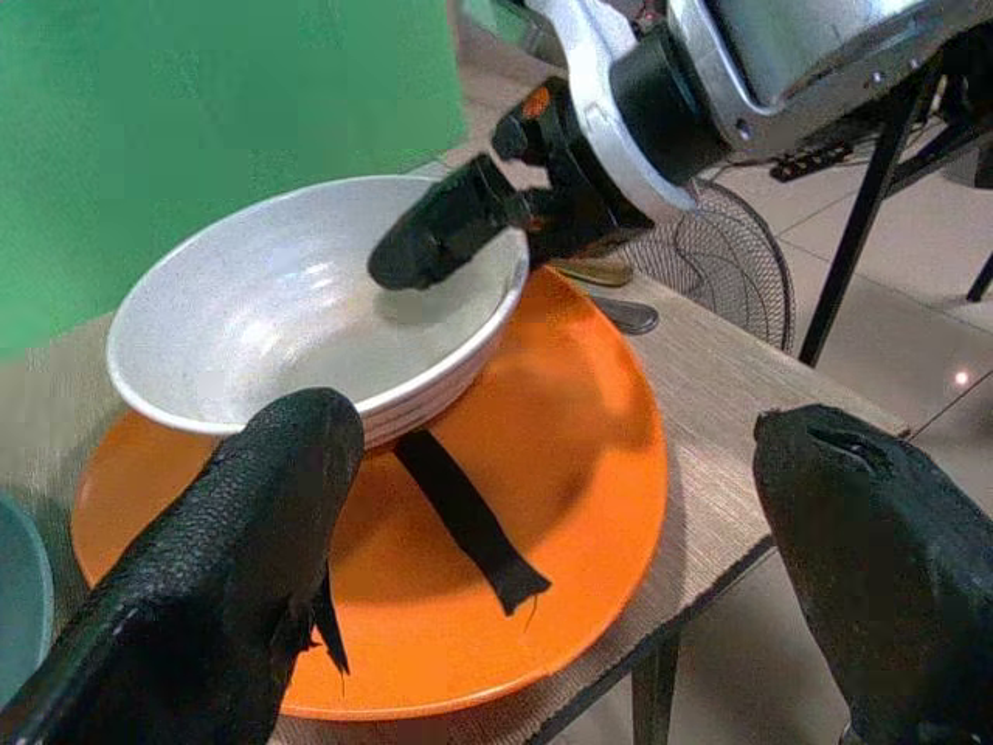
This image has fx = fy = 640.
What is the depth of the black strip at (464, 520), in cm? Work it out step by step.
Physical size ≈ 1.8 cm
Edges: (448, 532), (487, 504)
Size in pixels = √((487 − 448)² + (532 − 504)²) = 48 px
Distance from the camera = focal length × physical size / size in pixels = 640 × 1.8 / 48 = 24.0 cm
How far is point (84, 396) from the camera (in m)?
0.336
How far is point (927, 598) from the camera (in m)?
0.065
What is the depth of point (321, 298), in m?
0.305
